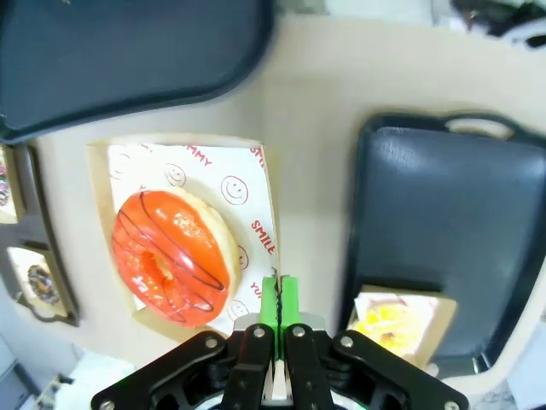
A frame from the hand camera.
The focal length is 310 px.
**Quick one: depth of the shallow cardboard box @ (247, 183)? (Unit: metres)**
Approximately 0.149 m.

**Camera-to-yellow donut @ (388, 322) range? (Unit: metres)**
Approximately 0.353 m.

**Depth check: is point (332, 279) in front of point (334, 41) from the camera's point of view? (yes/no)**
No.

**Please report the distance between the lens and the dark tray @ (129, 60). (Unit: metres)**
Approximately 0.315 m.

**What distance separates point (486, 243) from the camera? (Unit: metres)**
Approximately 0.330 m.

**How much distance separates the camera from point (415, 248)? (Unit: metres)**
Approximately 0.349 m.

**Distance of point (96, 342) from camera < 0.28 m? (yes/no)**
No.

